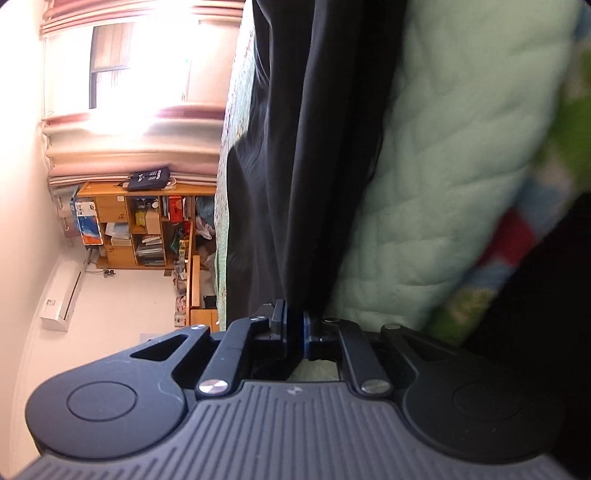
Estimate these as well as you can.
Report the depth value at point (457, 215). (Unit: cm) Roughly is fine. Looks like 7 centimetres.
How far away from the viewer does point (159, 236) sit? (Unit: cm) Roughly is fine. Roughly 253 centimetres.
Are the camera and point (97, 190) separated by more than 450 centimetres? Nope
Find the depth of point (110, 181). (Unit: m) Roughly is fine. 2.24 metres or so.
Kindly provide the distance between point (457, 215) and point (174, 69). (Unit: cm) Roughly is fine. Somewhere around 303 centimetres.
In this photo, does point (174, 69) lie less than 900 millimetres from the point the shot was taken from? Nope
